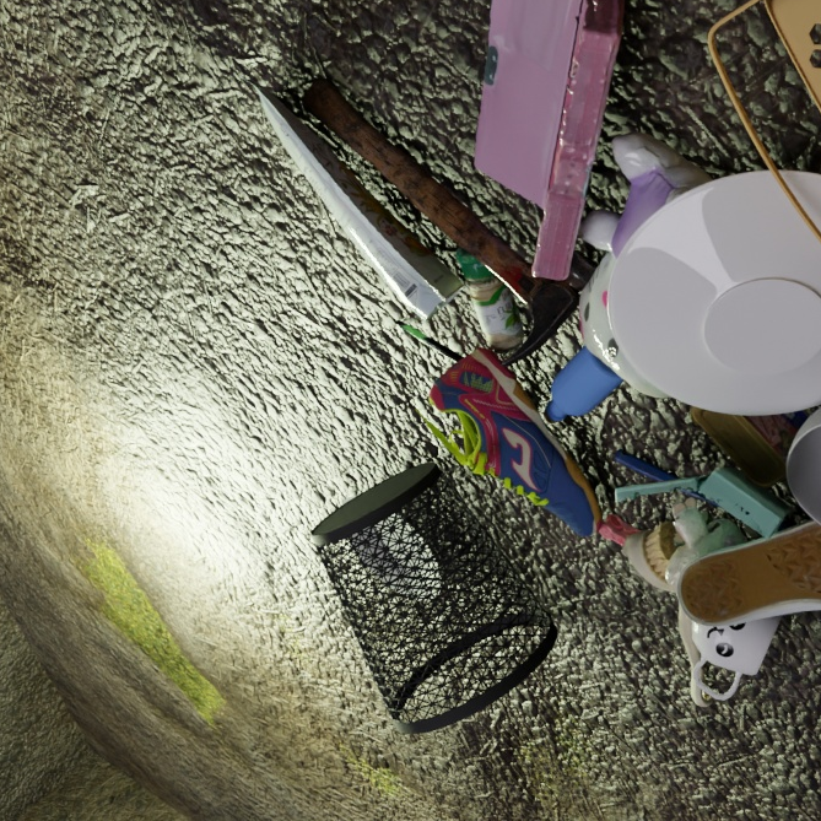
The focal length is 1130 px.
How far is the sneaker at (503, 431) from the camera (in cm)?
112.1
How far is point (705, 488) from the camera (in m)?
1.058
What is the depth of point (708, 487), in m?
0.917
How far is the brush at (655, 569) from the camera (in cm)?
117.4
